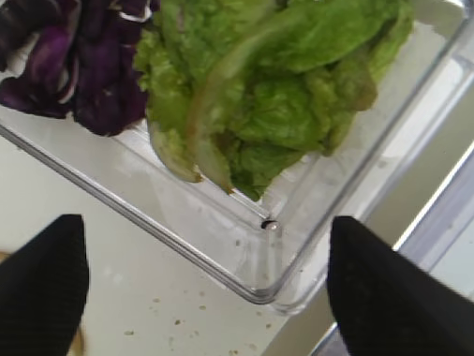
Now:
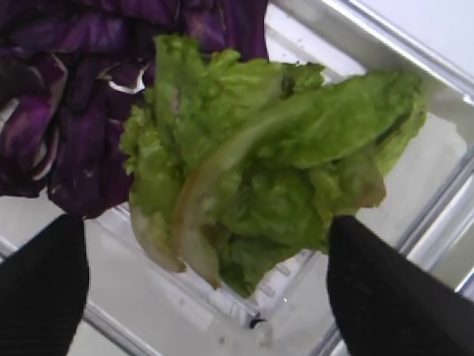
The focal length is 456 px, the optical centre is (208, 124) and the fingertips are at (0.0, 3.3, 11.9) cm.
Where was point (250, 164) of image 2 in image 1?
[252, 73]
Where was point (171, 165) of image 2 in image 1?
[181, 82]
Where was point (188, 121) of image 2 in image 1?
[193, 36]
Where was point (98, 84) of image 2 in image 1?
[110, 14]
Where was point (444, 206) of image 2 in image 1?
[422, 96]
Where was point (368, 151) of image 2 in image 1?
[360, 57]
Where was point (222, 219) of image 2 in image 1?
[230, 126]
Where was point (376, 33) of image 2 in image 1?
out of view
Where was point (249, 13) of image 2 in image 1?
out of view
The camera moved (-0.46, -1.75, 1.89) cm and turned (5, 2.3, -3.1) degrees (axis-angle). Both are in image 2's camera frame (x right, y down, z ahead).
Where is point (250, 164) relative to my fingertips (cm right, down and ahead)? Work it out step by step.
In image 1: (252, 73)
Lens distortion: small
Without the rotation = (252, 73) rotated by (-5, -2.3, 3.1) degrees = (235, 115)
Parallax in y = 115 - 164 = -49 px
Pixels from centre = 115 - 124 = -9 px
Depth = (focal length * move down - pixels from centre * move ahead) / parallax = (456 * (-1.75) - (-9) * 1.89) / (-49) = (-798 - (-17.01)) / (-49) = -780.99 / (-49) = 15.9 cm
Right of the camera = (x - centre x) * depth / focal length = (250 - 208) * 15.9 / 456 = 1.5 cm
Down from the camera = (y - centre y) * depth / focal length = (164 - 124) * 15.9 / 456 = 1.4 cm
From the fingertips = (right, down, depth) - fingertips = (1.5, 1.4, 15.9) - (0.0, 3.3, 11.9) = (1.5, -1.9, 4.0) cm
Would closing now pinch that exact spot? no
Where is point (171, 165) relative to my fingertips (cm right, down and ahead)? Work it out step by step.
In image 1: (181, 82)
Lens distortion: small
Without the rotation = (181, 82) rotated by (-5, -2.3, 3.1) degrees = (164, 120)
Parallax in y = 120 - 165 = -45 px
Pixels from centre = 120 - 124 = -4 px
Depth = (focal length * move down - pixels from centre * move ahead) / parallax = (456 * (-1.75) - (-4) * 1.89) / (-45) = (-798 - (-7.56)) / (-45) = -790.44 / (-45) = 17.6 cm
Right of the camera = (x - centre x) * depth / focal length = (171 - 208) * 17.6 / 456 = -1.4 cm
Down from the camera = (y - centre y) * depth / focal length = (165 - 124) * 17.6 / 456 = 1.6 cm
From the fingertips = (right, down, depth) - fingertips = (-1.4, 1.6, 17.6) - (0.0, 3.3, 11.9) = (-1.4, -1.7, 5.7) cm
Would closing now pinch that exact spot? no
